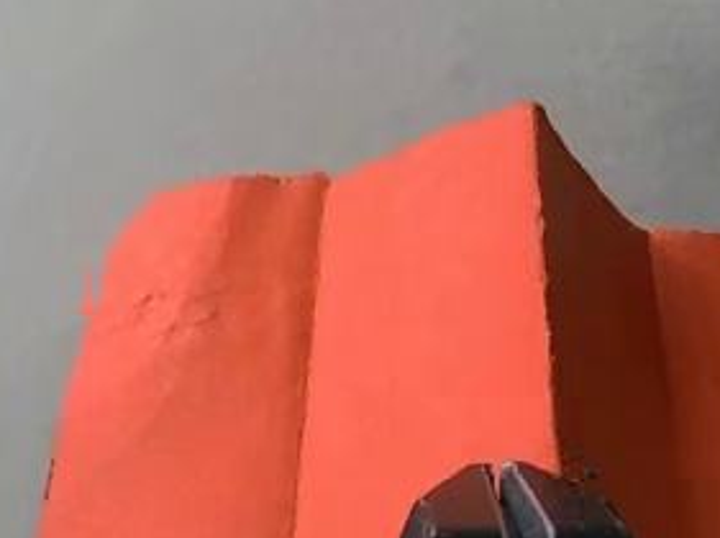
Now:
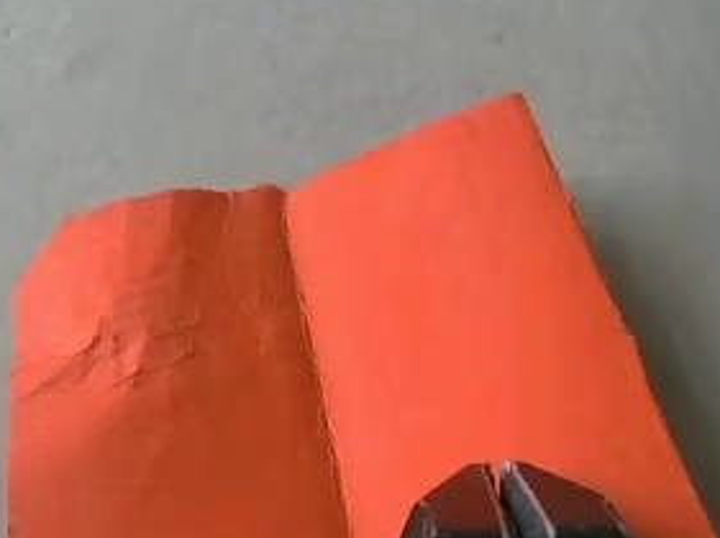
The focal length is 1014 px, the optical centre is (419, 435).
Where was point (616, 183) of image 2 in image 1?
out of view
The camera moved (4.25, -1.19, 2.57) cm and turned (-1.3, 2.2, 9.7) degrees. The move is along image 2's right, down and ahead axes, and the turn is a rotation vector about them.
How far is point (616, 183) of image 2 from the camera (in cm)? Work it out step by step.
Same point in image 1: out of view, so can't triangulate
Depth by eye ≈ 14.5 cm
